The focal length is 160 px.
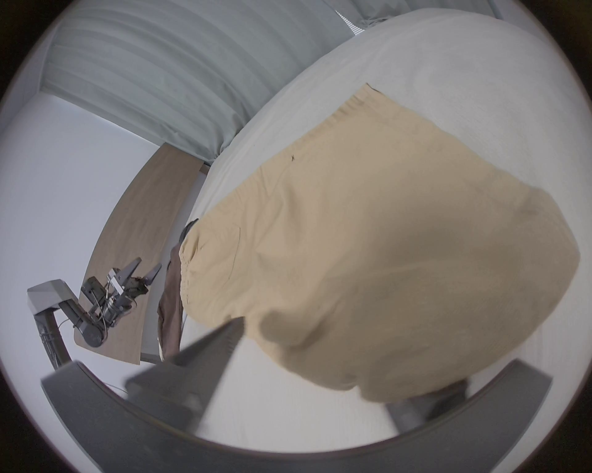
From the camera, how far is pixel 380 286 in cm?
9.0

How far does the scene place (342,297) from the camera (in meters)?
0.104

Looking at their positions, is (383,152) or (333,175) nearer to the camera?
(383,152)

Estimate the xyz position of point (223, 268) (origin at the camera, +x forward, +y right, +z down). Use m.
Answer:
(0.218, -0.105, 0.046)

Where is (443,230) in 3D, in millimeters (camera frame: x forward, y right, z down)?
(75, 90, -4)

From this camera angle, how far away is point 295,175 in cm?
18.5

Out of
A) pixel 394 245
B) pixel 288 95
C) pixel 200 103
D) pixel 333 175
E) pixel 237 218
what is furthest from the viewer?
pixel 200 103

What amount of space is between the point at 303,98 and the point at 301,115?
124 millimetres

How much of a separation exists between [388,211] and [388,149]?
6.3cm

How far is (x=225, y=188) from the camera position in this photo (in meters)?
0.482

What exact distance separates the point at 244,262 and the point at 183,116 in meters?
1.356

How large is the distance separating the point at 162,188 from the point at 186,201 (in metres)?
0.198

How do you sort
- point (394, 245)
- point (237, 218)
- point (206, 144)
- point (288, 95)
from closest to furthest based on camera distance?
point (394, 245) → point (237, 218) → point (288, 95) → point (206, 144)

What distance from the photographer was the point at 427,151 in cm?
9.3

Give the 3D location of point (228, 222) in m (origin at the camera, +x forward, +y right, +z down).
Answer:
(0.257, -0.112, -0.025)

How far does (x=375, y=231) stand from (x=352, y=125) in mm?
143

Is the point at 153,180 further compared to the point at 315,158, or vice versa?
the point at 153,180

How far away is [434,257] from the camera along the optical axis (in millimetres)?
75

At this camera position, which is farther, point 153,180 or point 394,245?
point 153,180

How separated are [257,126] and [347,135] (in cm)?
60.8

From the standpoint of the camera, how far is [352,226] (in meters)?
0.124

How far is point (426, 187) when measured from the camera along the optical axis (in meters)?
0.089

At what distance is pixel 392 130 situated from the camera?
121 millimetres
